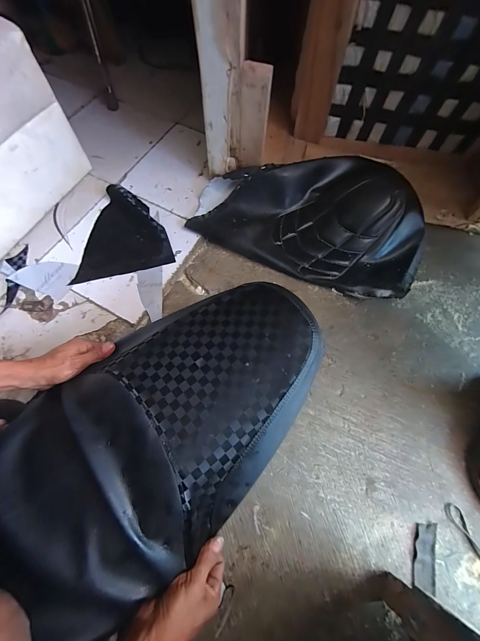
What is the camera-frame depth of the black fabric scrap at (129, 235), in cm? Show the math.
Edges: (80, 261), (175, 261)
Actual size parallel to the image plane ~ 23.1 cm
Size in the image = 175 - 80 = 95 px
Focal length ~ 270 px
Depth = focal length * actual size / size in the image = 270 * 23.1 / 95 = 65.7 cm
